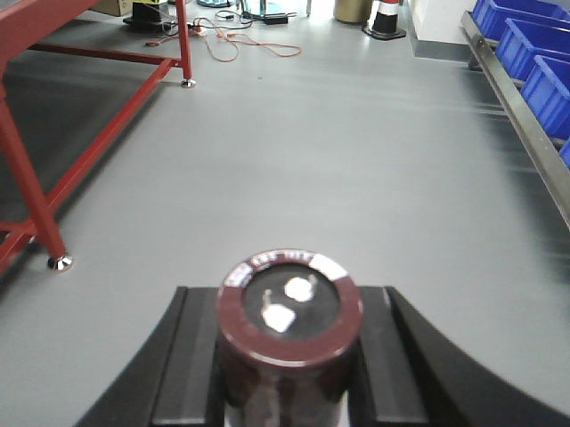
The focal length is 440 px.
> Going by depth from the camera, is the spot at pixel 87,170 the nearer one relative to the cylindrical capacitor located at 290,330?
no
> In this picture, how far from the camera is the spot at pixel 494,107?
~7.7 feet
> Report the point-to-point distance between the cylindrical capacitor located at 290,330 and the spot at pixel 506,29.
~7.5 feet
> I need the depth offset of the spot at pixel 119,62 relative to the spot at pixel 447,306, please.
~3.6 feet
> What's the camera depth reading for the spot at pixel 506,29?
~6.6 feet
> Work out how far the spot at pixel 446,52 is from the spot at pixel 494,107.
~1.9 feet
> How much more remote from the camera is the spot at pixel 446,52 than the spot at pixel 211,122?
~1.9 feet
